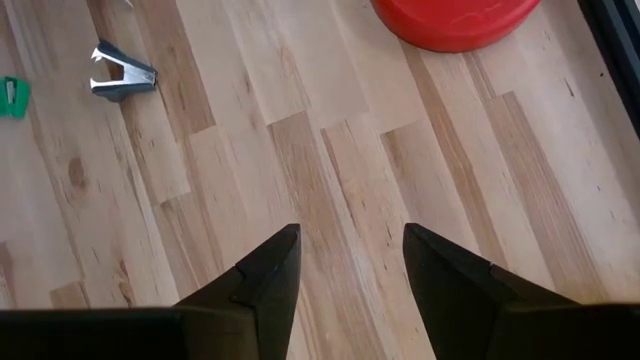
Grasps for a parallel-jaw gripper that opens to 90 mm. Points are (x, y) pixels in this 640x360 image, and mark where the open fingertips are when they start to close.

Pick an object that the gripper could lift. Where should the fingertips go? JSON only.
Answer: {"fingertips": [[115, 39], [149, 101]]}

